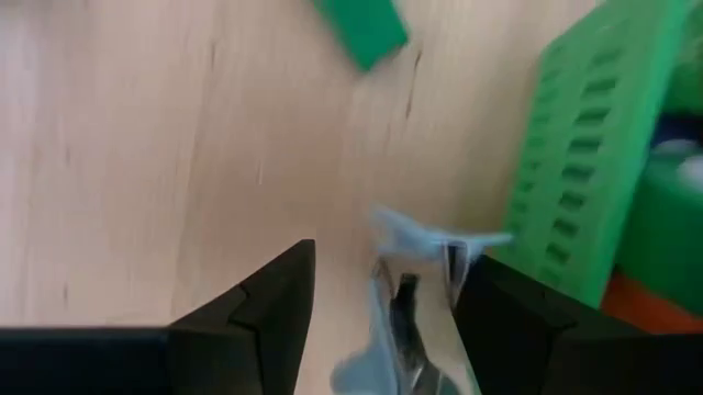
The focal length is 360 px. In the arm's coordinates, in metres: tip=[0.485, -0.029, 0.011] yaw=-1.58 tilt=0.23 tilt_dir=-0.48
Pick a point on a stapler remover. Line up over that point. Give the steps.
Stapler remover: pixel (412, 296)
Spot straight below the gripper: (374, 241)
Error right in the image ≈ 0.013 m
Error up in the image ≈ -0.020 m
Image right, in the arm's axes = (cos(yaw), sin(yaw)) = (cos(-1.58), sin(-1.58)) = (-0.009, -1.000)
Image up, in the arm's axes = (-sin(yaw), cos(yaw)) = (1.000, -0.009)
Move = error right × image right + error up × image up = 0.013 × (-0.009, -1.000) + (-0.020) × (1.000, -0.009) = (-0.020, -0.013) m
Target = tip + move = (0.485, -0.029) + (-0.020, -0.013) = (0.465, -0.042) m
Length of the move = √((-0.020)² + (-0.013)²) = 0.024 m
Already lined up (within 0.02 m)? 0.024 ≥ 0.02, so no
